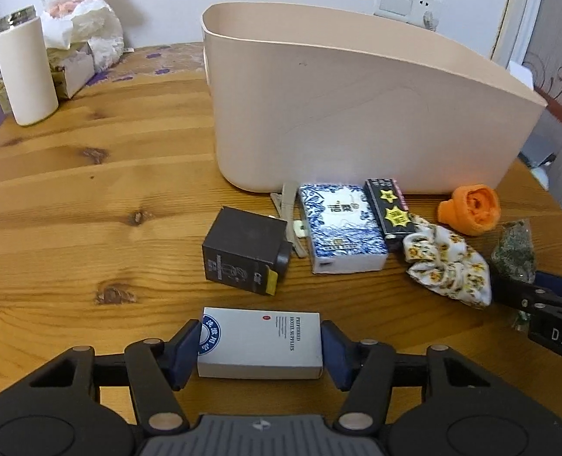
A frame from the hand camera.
* **the surface at (250, 109) distance from lens:** 18 cm
* **the surface at (202, 440) camera distance:** 5 cm
* **viewer distance to the surface at (386, 129):** 20 cm
* **camera range to the surface at (354, 32):** 32 cm
